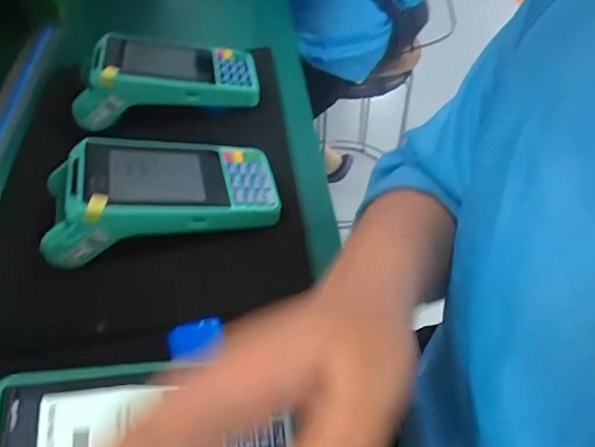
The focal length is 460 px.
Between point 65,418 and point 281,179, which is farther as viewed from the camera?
point 281,179

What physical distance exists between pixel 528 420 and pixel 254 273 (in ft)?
0.883

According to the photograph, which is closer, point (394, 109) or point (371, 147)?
point (394, 109)

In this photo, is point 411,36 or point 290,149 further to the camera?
point 411,36

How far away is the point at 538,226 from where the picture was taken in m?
0.197

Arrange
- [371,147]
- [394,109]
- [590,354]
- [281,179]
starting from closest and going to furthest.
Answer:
1. [590,354]
2. [281,179]
3. [394,109]
4. [371,147]

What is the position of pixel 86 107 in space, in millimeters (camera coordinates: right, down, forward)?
(-196, -108, 424)

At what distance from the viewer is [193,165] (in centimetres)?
35.9

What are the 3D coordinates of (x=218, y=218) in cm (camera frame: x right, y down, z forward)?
(-5.9, -0.4, 33.9)

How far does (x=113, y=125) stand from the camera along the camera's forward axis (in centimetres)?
44.0

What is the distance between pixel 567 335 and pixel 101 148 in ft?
1.037

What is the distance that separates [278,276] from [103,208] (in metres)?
0.173

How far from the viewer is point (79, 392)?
22.3 cm

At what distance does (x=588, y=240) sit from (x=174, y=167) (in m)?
0.276

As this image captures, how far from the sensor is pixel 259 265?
411 mm

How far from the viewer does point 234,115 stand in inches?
17.86

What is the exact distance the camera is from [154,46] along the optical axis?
1.541ft

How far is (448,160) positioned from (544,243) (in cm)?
11.3

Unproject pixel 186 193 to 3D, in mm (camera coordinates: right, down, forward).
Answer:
(-81, -22, 333)

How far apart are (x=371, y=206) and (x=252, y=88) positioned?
7.99 inches

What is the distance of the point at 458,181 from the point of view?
0.280 meters

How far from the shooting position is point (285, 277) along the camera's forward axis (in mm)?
423

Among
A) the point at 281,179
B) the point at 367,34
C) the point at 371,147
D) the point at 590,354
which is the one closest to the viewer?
the point at 590,354
